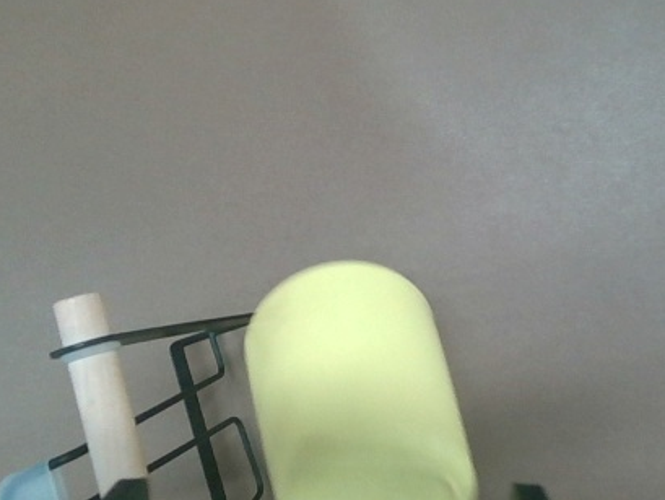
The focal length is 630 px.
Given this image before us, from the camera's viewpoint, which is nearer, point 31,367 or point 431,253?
point 431,253

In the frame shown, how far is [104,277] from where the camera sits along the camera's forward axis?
0.380 m

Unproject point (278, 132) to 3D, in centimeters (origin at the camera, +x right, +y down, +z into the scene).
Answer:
(-2.9, -6.5, 35.6)

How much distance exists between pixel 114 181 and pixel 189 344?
107 mm

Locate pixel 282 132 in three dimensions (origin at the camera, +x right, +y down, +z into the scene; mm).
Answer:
(-27, -65, 355)

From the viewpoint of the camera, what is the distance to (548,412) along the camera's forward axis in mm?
311

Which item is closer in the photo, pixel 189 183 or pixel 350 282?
pixel 350 282

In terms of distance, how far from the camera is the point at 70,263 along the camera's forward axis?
1.268 ft

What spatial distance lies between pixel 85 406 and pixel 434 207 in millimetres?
206

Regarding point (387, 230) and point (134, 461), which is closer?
point (134, 461)

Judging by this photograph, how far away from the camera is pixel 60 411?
0.384m

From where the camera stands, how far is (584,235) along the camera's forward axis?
0.310 m

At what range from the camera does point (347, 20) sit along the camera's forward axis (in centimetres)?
34.8

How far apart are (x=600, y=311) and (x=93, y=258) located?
0.943 ft

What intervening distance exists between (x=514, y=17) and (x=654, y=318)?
170mm

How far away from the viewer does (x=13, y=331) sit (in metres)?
0.395

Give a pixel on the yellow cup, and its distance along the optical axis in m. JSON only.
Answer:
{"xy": [360, 414], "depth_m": 0.192}

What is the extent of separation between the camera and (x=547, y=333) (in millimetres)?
313
